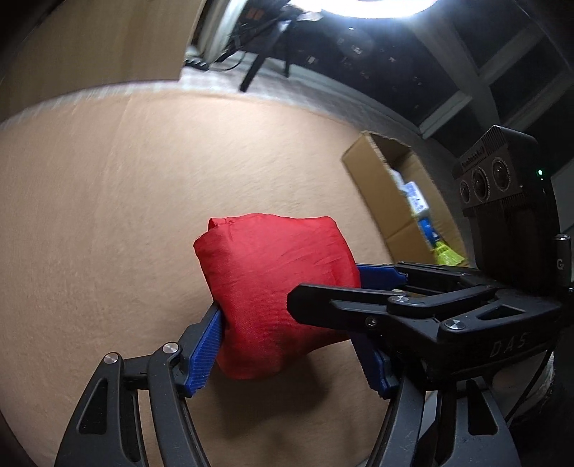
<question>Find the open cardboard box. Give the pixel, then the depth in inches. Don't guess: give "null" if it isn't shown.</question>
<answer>(380,179), 10.8 inches</answer>
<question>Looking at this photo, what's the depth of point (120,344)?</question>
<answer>4.5 inches</answer>
